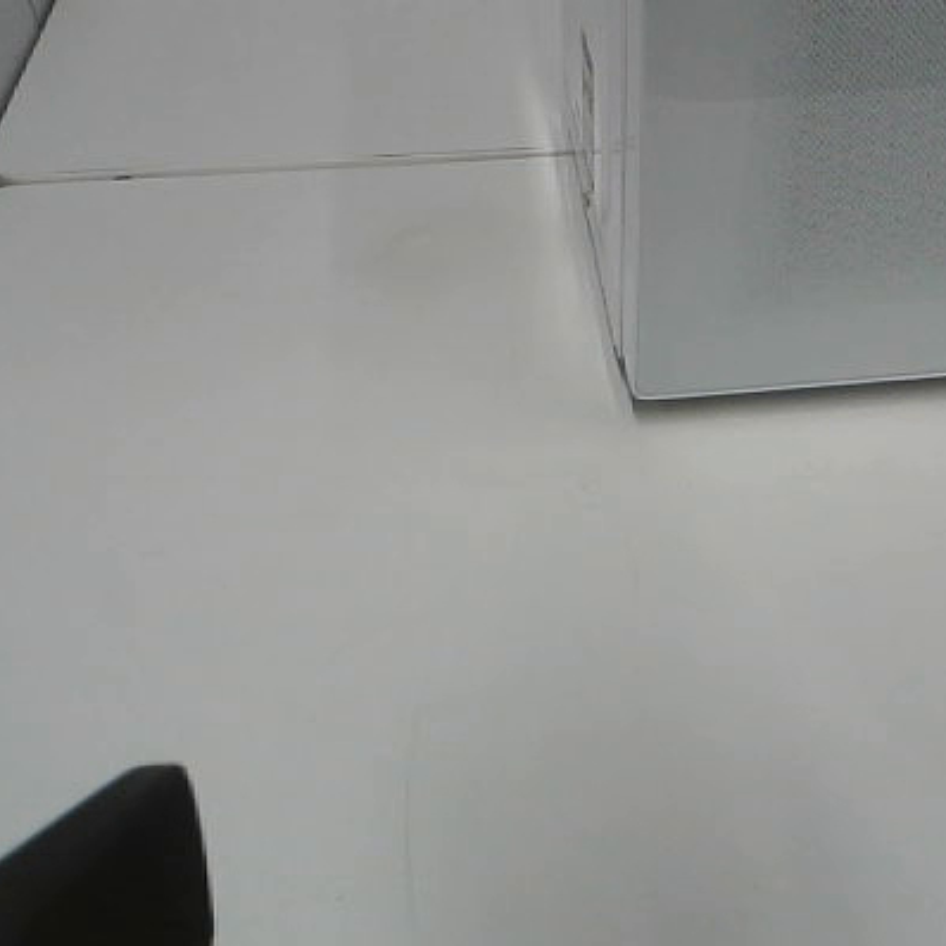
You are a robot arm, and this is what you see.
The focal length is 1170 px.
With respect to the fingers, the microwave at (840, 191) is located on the right.
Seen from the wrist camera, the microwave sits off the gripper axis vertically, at 0.03 meters up.
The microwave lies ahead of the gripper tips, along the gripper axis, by 0.37 meters.
